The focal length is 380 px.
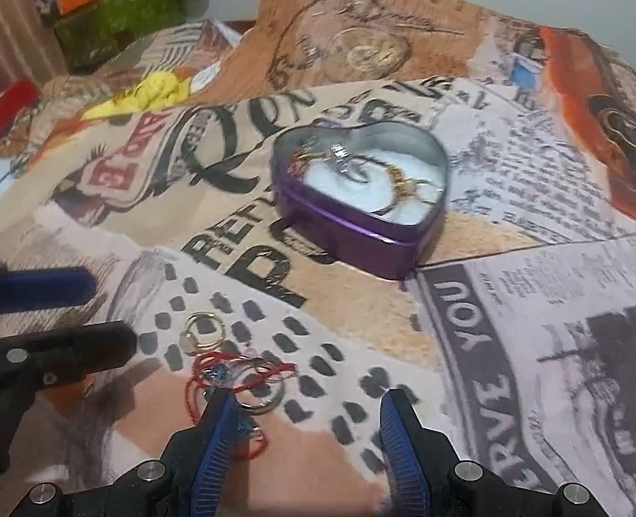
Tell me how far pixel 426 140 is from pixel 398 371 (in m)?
0.142

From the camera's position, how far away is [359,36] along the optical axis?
1.643 ft

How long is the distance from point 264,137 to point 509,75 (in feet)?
1.221

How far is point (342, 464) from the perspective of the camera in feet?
0.374

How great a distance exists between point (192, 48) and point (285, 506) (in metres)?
1.056

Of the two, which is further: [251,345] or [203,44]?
[203,44]

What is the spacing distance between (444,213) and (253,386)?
0.141m

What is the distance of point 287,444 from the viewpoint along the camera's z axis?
116mm

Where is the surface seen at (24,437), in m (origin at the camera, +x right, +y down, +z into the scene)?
(-0.120, 0.068, 0.104)

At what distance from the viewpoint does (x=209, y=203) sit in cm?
22.9

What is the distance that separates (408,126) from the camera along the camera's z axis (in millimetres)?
223

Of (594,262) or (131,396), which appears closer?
(131,396)

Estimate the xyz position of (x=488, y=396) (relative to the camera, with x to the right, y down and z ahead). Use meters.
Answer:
(0.069, 0.053, 0.132)

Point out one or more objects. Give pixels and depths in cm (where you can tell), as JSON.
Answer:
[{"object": "silver ring", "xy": [265, 394]}, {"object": "purple heart-shaped tin", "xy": [359, 196], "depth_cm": 18.6}, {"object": "gold ring", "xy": [204, 329]}]

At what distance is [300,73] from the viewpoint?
495 mm

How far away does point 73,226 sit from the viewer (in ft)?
0.725

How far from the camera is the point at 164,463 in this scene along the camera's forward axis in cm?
7.2

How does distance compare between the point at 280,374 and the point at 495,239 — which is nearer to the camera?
the point at 280,374
